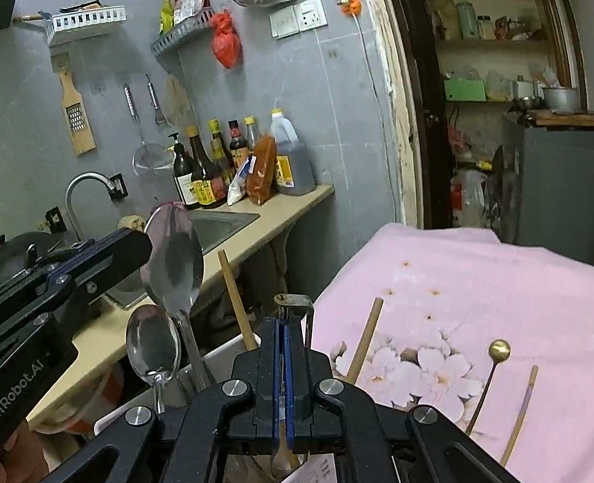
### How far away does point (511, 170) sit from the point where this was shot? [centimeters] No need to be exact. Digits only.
104

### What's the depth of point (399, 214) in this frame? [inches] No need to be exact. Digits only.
33

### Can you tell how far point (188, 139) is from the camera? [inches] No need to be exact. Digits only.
36

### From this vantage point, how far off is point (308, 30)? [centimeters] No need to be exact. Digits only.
69

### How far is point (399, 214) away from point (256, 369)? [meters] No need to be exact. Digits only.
0.81

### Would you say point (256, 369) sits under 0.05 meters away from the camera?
No.

